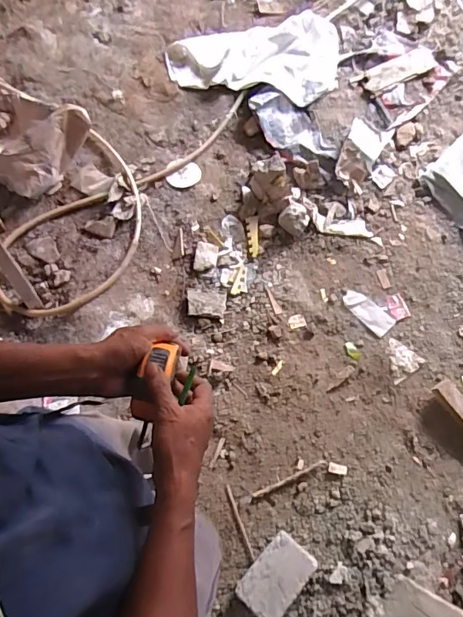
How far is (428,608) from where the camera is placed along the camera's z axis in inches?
37.64

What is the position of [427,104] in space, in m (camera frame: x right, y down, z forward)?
(0.781, -0.790, 1.850)

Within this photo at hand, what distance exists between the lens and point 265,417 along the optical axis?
139.2 centimetres

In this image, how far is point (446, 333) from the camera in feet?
4.881

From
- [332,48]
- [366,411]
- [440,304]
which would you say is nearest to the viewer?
[366,411]

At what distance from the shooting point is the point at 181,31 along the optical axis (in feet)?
6.095

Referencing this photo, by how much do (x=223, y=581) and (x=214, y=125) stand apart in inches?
60.46

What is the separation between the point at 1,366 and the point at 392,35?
207.6cm

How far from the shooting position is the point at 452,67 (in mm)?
1903

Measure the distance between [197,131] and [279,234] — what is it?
506 millimetres

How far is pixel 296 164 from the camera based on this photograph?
170.1cm

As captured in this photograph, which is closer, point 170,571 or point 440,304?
point 170,571

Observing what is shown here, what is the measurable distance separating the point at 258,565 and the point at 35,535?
1.052m

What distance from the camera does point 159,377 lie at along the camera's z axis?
0.499 metres

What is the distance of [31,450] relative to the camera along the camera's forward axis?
395 millimetres

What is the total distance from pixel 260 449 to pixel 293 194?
88.8 centimetres

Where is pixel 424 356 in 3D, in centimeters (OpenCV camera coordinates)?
(63.1, 16.6, 146.2)

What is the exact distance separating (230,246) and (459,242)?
0.821 metres

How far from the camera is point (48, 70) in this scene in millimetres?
1681

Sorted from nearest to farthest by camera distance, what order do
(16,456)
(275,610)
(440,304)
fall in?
1. (16,456)
2. (275,610)
3. (440,304)

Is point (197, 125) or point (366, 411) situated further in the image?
point (197, 125)

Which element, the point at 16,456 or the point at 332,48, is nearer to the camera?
the point at 16,456

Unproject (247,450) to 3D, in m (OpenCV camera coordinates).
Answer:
(0.052, 0.437, 1.345)
